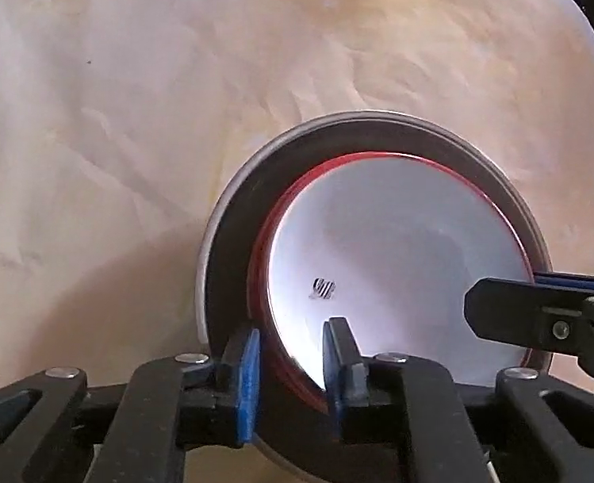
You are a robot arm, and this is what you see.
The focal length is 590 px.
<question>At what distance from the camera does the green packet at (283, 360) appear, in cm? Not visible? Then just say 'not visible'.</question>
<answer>not visible</answer>
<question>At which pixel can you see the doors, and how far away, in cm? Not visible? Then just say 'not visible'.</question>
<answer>not visible</answer>
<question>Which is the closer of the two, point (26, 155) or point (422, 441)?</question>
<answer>point (422, 441)</answer>
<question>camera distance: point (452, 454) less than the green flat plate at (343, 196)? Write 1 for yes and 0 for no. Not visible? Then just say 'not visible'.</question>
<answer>not visible</answer>
